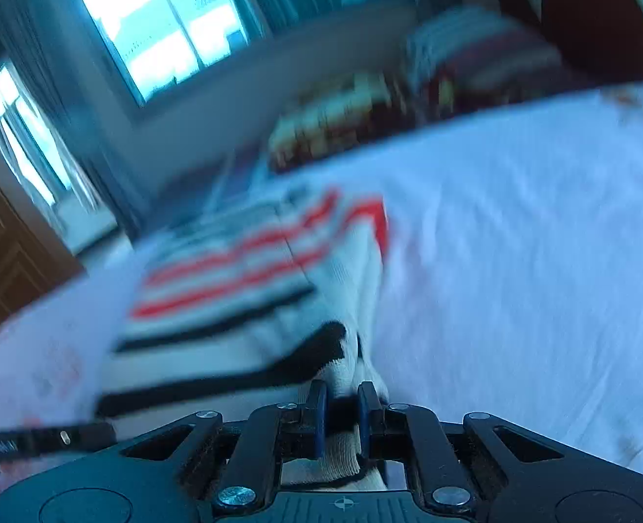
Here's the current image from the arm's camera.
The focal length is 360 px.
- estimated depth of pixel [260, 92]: 1636 mm.
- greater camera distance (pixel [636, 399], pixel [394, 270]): Pixel [394, 270].
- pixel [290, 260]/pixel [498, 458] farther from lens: Pixel [290, 260].
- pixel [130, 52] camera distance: 1557 mm.
